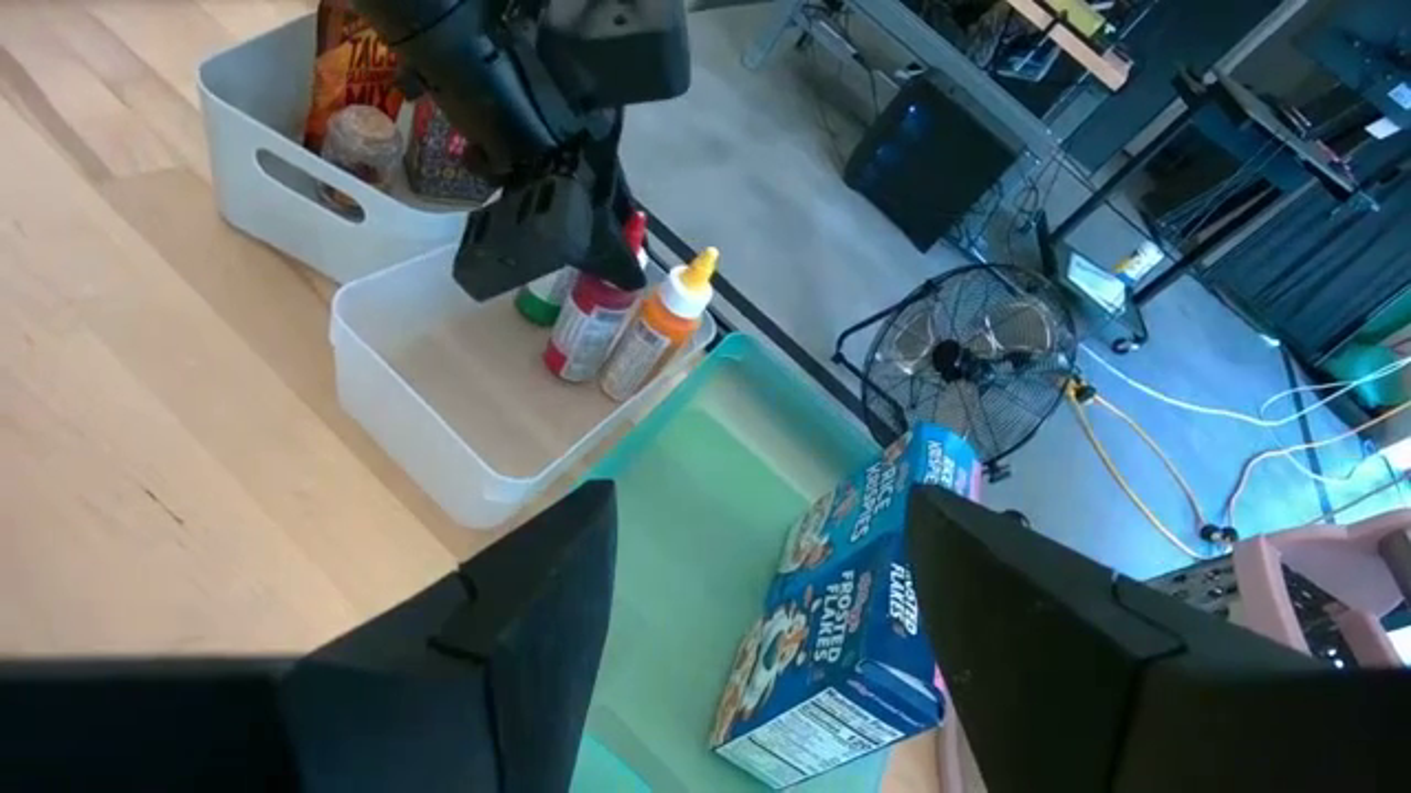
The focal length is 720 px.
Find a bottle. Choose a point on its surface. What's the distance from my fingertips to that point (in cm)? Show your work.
Where the fingertips would meet: pixel (772, 513), depth ≈ 10.9 cm
Bottle: pixel (664, 327), depth ≈ 40.4 cm
Ahead = object depth - fingertip depth = 40.4 - 10.9 = 29.5 cm
Right of the fingertips ≈ -3.2 cm
Down from the fingertips ≈ -5.5 cm
Distance = √(ahead² + right² + down²) = √(29.5² + (-3.2)² + (-5.5)²) = 30.2 cm
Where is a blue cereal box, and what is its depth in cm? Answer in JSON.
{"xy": [834, 681], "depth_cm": 27.9}
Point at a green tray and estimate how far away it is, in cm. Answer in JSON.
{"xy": [746, 443], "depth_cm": 48.1}
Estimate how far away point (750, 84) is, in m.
2.940
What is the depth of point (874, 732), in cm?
28.5
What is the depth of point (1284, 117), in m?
2.557
